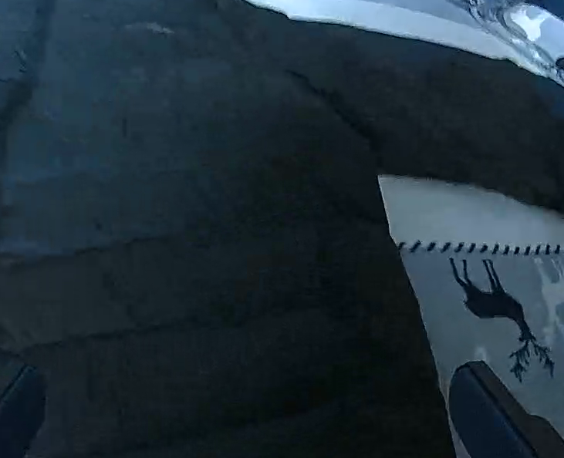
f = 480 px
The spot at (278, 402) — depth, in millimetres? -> 263 mm
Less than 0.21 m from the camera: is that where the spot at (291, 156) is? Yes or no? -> No
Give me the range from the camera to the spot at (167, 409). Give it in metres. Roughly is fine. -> 0.24 m
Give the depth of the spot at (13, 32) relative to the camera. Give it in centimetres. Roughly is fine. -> 39 cm
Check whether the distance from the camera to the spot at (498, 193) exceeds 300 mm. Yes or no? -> Yes
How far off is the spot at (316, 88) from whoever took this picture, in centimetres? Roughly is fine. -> 45 cm
